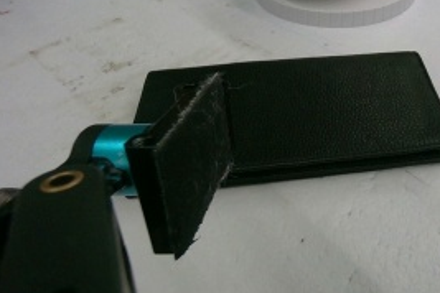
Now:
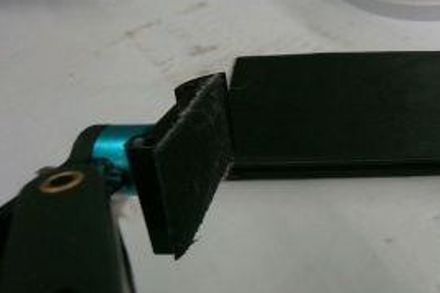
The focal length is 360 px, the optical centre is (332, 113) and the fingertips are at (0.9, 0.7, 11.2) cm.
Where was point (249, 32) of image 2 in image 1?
[168, 45]
